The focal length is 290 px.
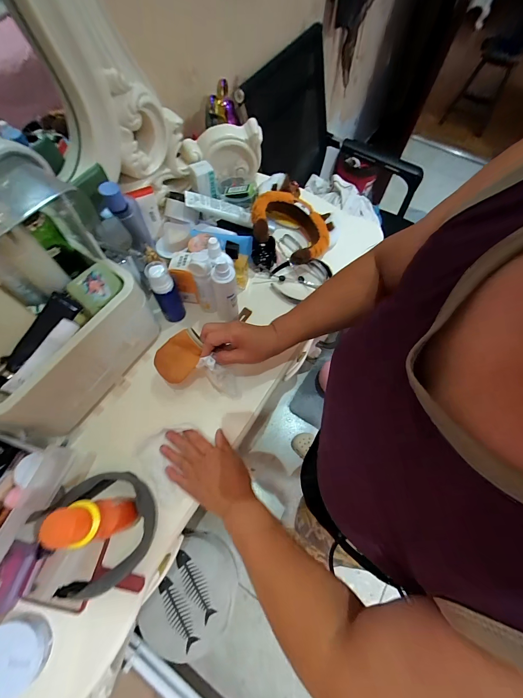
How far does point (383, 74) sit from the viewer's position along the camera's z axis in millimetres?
1829

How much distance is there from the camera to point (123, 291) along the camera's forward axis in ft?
1.39

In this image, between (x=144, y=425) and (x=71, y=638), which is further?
(x=144, y=425)

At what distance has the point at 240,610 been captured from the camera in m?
1.06

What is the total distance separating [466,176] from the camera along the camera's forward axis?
80.91 inches

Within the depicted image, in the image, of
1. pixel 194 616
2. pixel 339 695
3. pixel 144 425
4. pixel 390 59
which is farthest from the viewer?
pixel 390 59

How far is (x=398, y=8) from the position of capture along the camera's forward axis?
1630 mm

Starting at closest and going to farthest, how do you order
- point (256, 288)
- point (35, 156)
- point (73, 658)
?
point (35, 156) → point (73, 658) → point (256, 288)

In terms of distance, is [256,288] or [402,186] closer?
[256,288]

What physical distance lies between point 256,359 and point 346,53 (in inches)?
55.56

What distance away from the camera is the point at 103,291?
426 millimetres

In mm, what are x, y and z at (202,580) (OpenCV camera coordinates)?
(-174, 686, 859)

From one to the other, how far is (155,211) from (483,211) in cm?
51.8

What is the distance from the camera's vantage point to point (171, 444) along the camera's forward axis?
47.3 centimetres

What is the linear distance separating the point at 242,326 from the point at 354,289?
0.18 metres

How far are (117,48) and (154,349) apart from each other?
453mm

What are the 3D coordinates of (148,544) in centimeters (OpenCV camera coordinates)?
(-16.0, 27.6, 41.0)

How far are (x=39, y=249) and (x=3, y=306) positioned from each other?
87 mm

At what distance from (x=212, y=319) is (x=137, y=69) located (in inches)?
16.34

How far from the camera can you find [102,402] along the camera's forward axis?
1.614 feet

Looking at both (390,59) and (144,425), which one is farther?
(390,59)

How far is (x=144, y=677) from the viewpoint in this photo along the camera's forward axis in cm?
77.4

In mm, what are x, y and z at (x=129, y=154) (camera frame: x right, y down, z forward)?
(-238, -349, 520)
